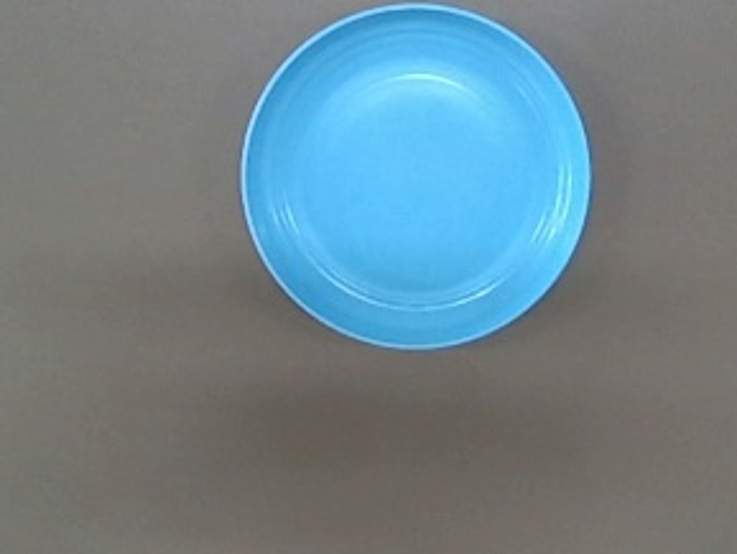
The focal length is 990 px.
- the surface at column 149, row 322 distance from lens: 61 centimetres
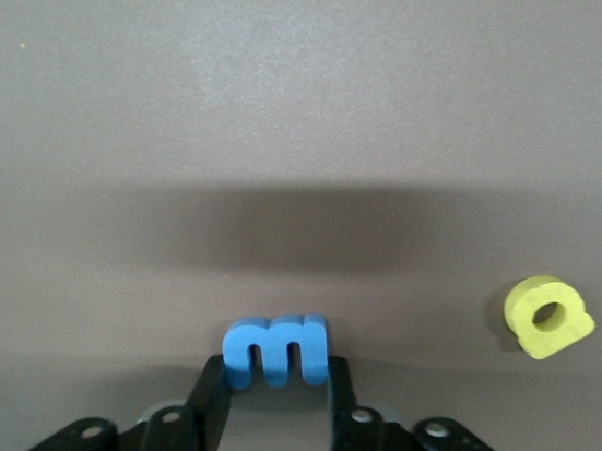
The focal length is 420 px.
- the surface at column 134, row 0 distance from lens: 13 centimetres
